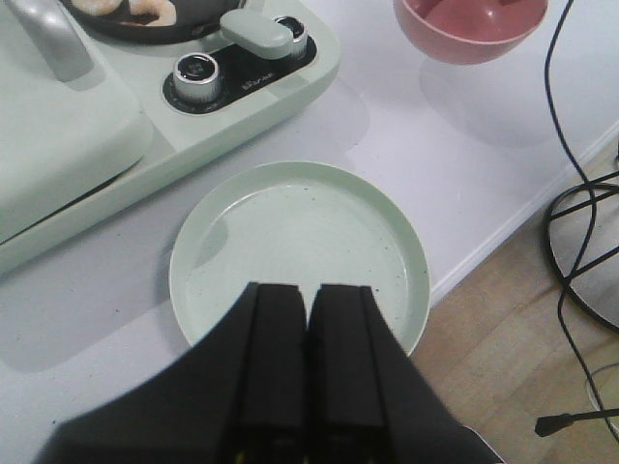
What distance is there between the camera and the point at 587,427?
45.39 inches

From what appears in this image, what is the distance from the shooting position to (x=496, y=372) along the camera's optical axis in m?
1.189

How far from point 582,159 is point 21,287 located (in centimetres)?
48.7

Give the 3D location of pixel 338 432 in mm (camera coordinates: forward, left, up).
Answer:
(70, -4, -32)

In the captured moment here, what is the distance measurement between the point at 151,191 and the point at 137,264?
54mm

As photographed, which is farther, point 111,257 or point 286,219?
point 286,219

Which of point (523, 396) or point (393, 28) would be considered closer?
point (393, 28)

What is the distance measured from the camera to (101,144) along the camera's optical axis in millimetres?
278

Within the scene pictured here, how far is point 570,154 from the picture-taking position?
456mm

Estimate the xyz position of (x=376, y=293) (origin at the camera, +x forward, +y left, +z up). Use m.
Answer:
(0.353, -0.049, -0.062)

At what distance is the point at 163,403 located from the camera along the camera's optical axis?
70mm

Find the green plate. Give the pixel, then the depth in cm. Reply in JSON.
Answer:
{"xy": [299, 254], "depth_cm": 36.2}

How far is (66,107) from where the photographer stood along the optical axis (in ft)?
0.914

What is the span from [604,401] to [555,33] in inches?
40.60

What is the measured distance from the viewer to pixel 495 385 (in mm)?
1173

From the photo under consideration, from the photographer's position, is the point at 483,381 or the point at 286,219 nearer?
the point at 286,219

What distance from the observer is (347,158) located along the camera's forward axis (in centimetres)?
42.3

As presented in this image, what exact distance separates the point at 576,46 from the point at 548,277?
953mm
